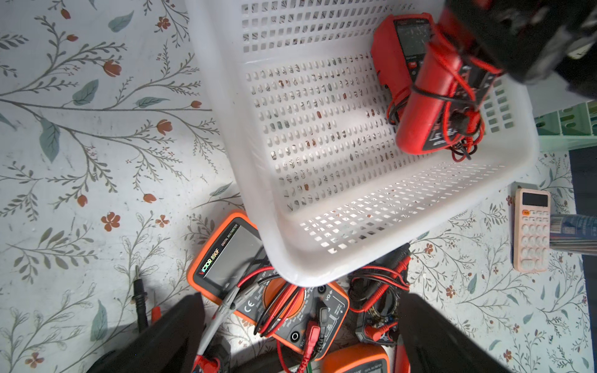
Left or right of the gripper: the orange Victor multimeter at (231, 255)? left
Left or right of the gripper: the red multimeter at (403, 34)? right
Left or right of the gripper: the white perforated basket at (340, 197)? right
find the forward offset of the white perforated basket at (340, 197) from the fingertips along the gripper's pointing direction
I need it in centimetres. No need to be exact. 18
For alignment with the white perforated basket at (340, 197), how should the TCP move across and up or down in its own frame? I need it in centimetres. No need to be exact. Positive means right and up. (6, -5)
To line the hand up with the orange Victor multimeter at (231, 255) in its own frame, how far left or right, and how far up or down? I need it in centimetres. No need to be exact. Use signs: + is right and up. (-7, -6)
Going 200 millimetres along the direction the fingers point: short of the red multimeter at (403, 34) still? Yes
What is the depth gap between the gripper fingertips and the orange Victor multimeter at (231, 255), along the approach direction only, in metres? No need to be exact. 0.09
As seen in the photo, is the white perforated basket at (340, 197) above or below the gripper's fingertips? Above
